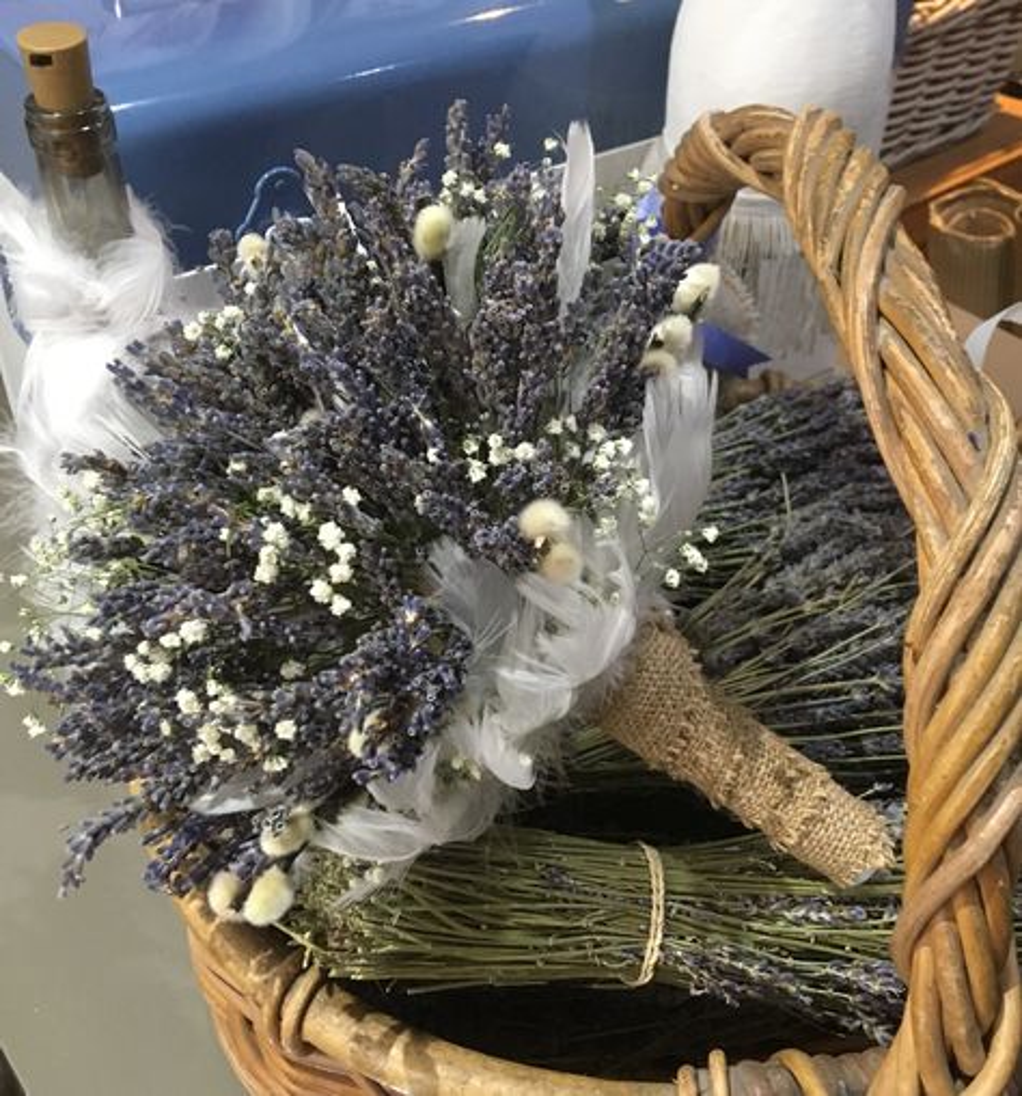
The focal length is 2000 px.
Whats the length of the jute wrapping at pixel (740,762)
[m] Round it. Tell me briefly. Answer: Best guess, 0.10 m.
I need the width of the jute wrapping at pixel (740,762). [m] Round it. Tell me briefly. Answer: The jute wrapping at pixel (740,762): about 0.03 m.
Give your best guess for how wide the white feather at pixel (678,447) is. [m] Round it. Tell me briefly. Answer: Something like 0.02 m.
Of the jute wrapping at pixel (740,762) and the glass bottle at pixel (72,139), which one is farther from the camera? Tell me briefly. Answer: Probably the glass bottle.
